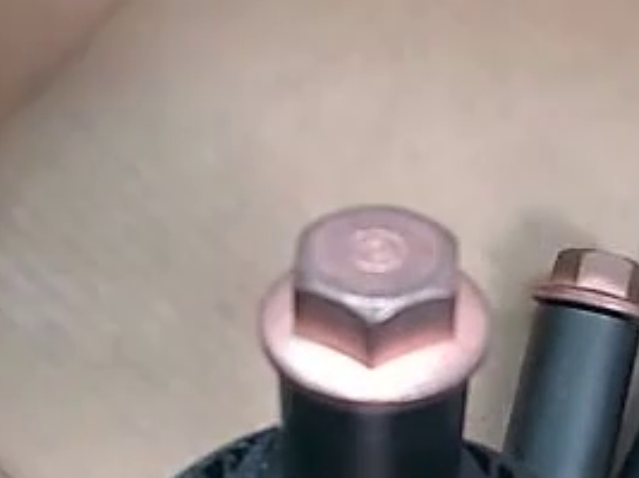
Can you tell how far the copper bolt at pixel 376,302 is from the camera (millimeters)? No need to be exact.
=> ~98 mm
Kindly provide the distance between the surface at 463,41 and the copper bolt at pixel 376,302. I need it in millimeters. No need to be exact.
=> ~123 mm
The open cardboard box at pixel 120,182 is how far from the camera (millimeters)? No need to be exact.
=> ~210 mm
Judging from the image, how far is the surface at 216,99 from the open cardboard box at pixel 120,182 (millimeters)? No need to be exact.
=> ~24 mm
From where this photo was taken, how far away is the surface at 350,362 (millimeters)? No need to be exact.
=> ~103 mm
